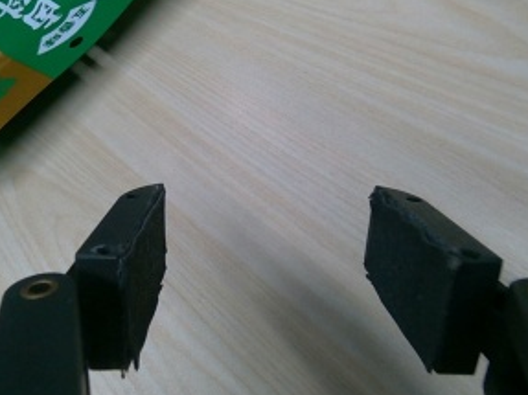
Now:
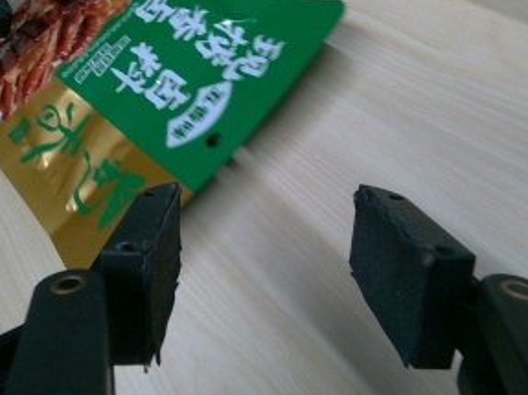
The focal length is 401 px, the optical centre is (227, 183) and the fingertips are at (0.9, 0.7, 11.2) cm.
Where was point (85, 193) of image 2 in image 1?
out of view
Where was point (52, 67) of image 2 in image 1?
out of view
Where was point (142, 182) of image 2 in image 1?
[14, 83]
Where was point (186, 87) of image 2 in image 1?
[59, 9]
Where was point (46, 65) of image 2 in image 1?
out of view
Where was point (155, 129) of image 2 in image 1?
[29, 44]
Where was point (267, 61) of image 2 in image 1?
out of view
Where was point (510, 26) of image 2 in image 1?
out of view
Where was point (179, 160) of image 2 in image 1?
[46, 62]
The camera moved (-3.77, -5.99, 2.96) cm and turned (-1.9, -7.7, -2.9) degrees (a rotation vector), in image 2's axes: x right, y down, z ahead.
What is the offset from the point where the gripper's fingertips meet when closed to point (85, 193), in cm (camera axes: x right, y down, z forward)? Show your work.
Match in image 1: out of view, so can't triangulate
Depth by eye ≈ 18.9 cm
Right of the camera = (x - centre x) * depth / focal length = (85 - 227) * 18.9 / 401 = -6.7 cm
Down from the camera = (y - centre y) * depth / focal length = (193 - 183) * 18.9 / 401 = 0.5 cm
From the fingertips = (right, down, depth) - fingertips = (-6.7, 0.5, 18.9) - (0.9, 0.7, 11.2) = (-7.6, -0.2, 7.7) cm
Between the fingers? no
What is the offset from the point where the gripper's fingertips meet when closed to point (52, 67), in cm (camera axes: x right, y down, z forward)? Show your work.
Match in image 1: out of view, so can't triangulate
Depth by eye ≈ 23.2 cm
Right of the camera = (x - centre x) * depth / focal length = (52 - 227) * 23.2 / 401 = -10.1 cm
Down from the camera = (y - centre y) * depth / focal length = (67 - 183) * 23.2 / 401 = -6.7 cm
From the fingertips = (right, down, depth) - fingertips = (-10.1, -6.7, 23.2) - (0.9, 0.7, 11.2) = (-11.0, -7.4, 12.0) cm
Between the fingers? no
